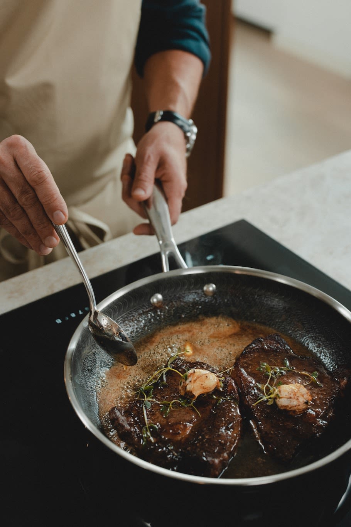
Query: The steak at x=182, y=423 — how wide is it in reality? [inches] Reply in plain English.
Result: Close to 4.4 inches.
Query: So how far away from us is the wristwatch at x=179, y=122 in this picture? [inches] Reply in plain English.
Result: Looks like 38.9 inches.
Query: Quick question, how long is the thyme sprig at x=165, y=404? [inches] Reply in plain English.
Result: I'd say 3.6 inches.
